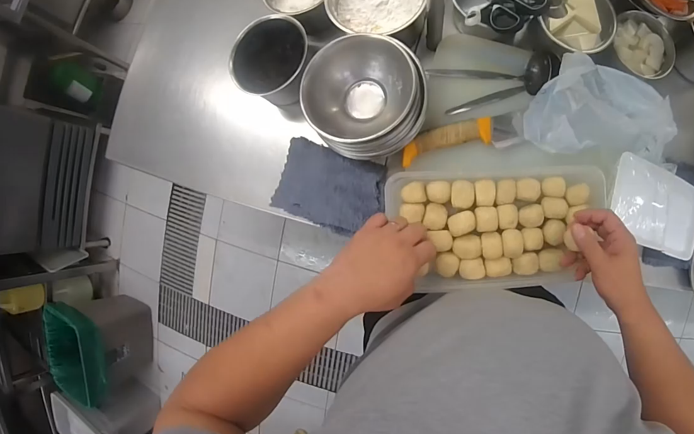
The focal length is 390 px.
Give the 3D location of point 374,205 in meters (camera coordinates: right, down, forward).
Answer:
(0.042, -0.018, 0.580)

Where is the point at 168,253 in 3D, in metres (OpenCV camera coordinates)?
(-0.757, 0.162, 1.498)

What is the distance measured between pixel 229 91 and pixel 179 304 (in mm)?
1158

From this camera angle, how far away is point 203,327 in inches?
58.24

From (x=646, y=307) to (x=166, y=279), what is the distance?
5.327 feet

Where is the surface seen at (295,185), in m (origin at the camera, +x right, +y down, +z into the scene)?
(-0.083, -0.048, 0.608)

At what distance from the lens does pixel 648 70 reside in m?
0.426

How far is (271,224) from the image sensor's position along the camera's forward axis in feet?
4.585

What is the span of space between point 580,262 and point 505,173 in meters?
0.162

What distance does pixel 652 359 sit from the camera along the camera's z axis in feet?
1.050

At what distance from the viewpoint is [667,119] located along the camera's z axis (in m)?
0.427

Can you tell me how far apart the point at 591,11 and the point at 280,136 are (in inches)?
20.59

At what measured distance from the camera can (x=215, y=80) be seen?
2.133ft

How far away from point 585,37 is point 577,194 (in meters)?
0.233

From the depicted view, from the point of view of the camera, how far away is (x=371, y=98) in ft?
1.715

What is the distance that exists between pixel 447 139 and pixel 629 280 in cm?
30.9

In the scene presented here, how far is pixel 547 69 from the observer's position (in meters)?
0.463

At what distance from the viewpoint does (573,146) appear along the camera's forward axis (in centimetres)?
47.3
